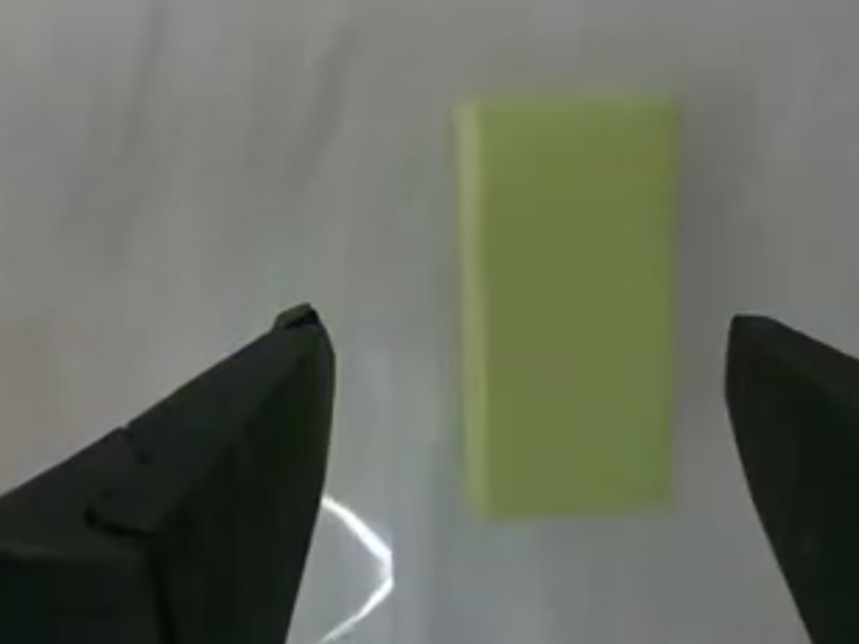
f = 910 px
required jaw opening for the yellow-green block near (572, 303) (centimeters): 3.2
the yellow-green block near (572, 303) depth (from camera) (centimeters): 13.3
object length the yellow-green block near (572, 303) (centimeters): 6.3
